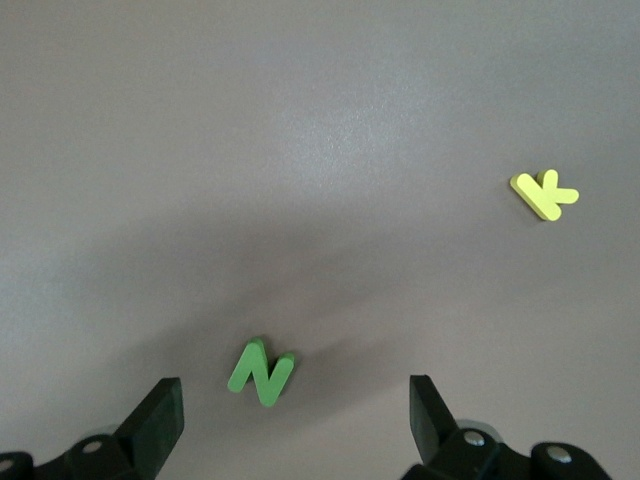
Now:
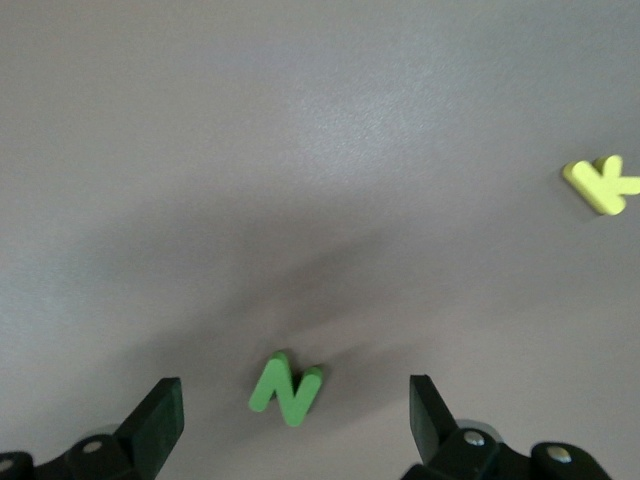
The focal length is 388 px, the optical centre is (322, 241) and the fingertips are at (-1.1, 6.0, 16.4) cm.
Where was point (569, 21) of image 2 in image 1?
[514, 54]
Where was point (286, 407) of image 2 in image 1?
[261, 388]
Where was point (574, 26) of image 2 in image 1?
[518, 58]
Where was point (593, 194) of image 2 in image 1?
[535, 202]
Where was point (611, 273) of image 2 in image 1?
[553, 272]
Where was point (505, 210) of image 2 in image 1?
[460, 215]
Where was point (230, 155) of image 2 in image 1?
[217, 159]
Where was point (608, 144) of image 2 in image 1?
[547, 160]
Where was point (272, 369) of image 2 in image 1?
[249, 353]
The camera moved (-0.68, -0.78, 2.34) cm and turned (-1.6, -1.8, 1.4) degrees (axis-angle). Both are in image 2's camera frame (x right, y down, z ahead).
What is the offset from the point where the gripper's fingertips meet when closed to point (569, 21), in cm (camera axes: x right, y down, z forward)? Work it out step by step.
In image 1: (514, 54)
Lens distortion: small
Without the rotation = (514, 54) rotated by (1.6, 1.8, -1.4) degrees = (527, 32)
Shift in x = 527 - 569 = -42 px
Pixels from centre = 527 - 322 = 205 px
Depth = (focal length * move right - pixels from centre * move ahead) / shift = (388 * (-0.68) - 205 * 2.34) / (-42) = (-263.84 - 479.7) / (-42) = -743.54 / (-42) = 17.7 cm
Right of the camera ~ 11.4 cm
Down from the camera ~ -10.2 cm
From the fingertips = (right, down, depth) - fingertips = (11.4, -10.2, 17.7) - (-1.1, 6.0, 16.4) = (12.5, -16.2, 1.3) cm
Between the fingers? no
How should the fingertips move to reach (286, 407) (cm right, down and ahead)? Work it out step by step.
In image 1: (261, 388)
Lens distortion: small
Without the rotation = (261, 388) rotated by (1.6, 1.8, -1.4) degrees = (277, 376)
Shift in y = 376 - 407 = -31 px
Pixels from centre = 376 - 241 = 135 px
Depth = (focal length * move down - pixels from centre * move ahead) / shift = (388 * (-0.78) - 135 * 2.34) / (-31) = (-302.64 - 315.9) / (-31) = -618.54 / (-31) = 20.0 cm
Right of the camera = (x - centre x) * depth / focal length = (286 - 322) * 20.0 / 388 = -1.9 cm
Down from the camera = (y - centre y) * depth / focal length = (407 - 241) * 20.0 / 388 = 8.6 cm
From the fingertips = (right, down, depth) - fingertips = (-1.9, 8.6, 20.0) - (-1.1, 6.0, 16.4) = (-0.8, 2.6, 3.6) cm
Between the fingers? no
